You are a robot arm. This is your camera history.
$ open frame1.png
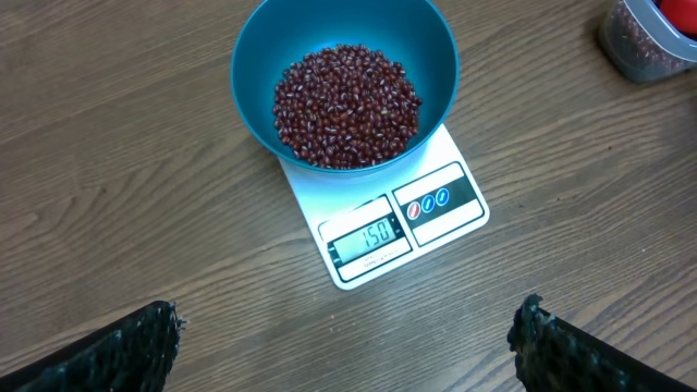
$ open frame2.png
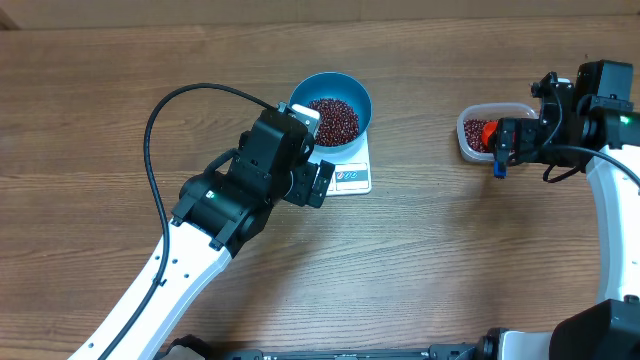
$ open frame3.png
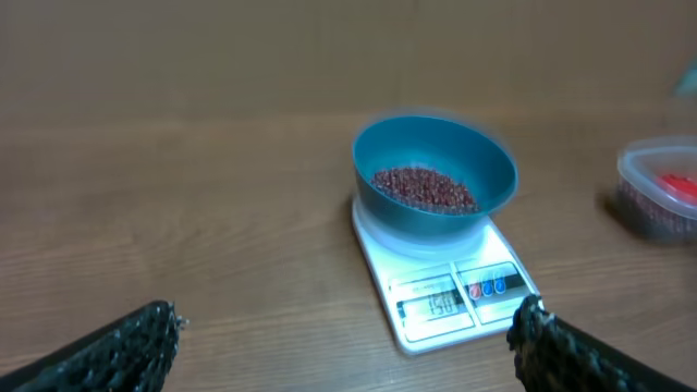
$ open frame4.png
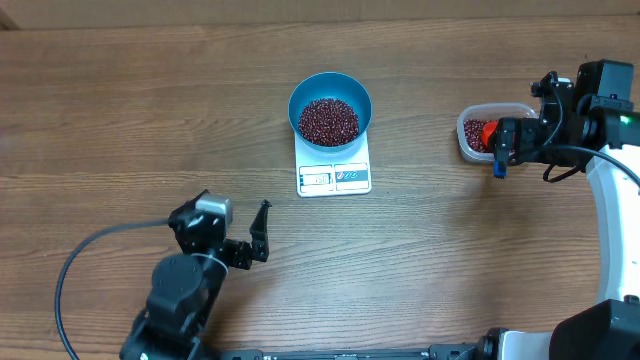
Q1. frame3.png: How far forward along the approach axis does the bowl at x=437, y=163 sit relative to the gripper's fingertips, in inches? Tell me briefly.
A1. 13.6 inches more.

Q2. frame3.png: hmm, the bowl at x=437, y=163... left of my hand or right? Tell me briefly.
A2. Right.

